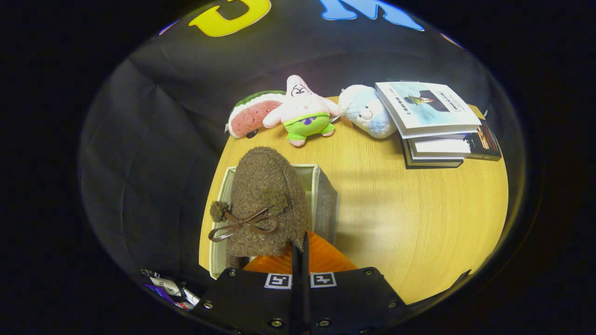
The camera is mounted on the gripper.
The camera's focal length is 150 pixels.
Question: please estimate depth for the pale round plush seen at [367, 111]
A. 31 centimeters
B. 63 centimeters
Answer: A

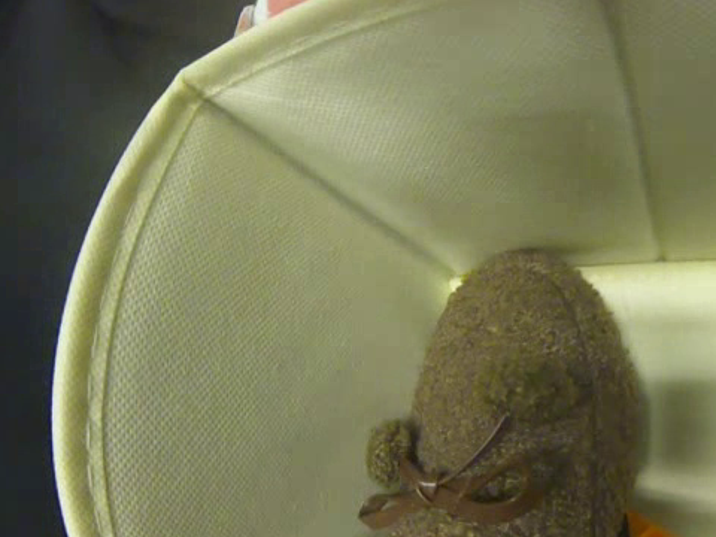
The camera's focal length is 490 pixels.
Question: please estimate depth for the spot at [633, 60]
A. 11 centimeters
B. 8 centimeters
Answer: B

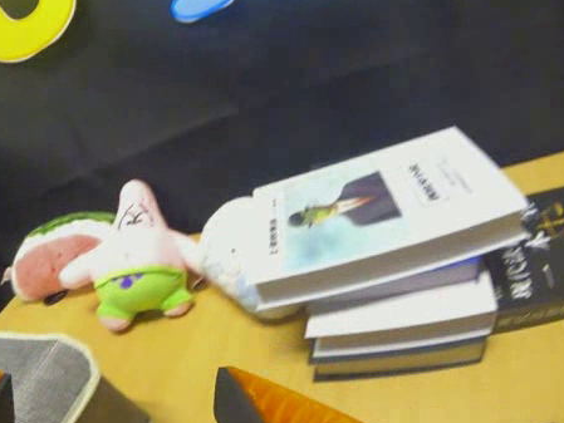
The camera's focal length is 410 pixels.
Question: please estimate depth for the watermelon plush seen at [55, 255]
A. 90 centimeters
B. 60 centimeters
C. 40 centimeters
Answer: B

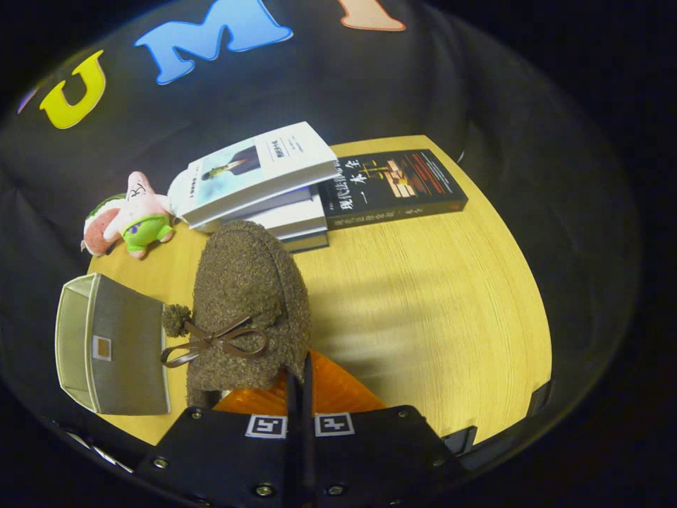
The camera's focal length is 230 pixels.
Question: please estimate depth for the spot at [328, 290]
A. 18 centimeters
B. 34 centimeters
C. 10 centimeters
D. 63 centimeters
Answer: B

